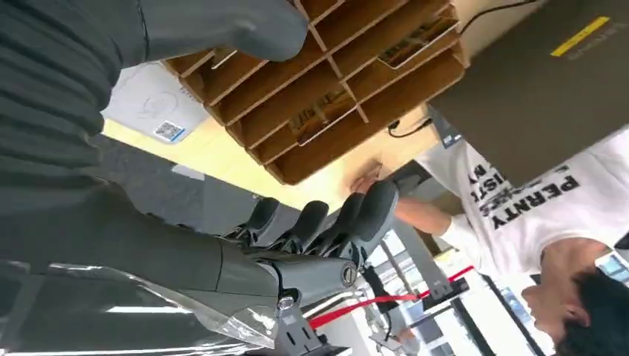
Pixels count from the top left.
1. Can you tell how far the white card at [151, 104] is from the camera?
The depth is 30.7 centimetres.
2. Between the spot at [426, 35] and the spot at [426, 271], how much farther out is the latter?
by 248.8 centimetres
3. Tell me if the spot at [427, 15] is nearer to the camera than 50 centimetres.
Yes.
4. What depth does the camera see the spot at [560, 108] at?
It's 34.6 centimetres away.
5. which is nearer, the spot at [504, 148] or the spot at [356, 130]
Pretty sure it's the spot at [356, 130].
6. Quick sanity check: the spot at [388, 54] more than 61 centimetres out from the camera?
No.
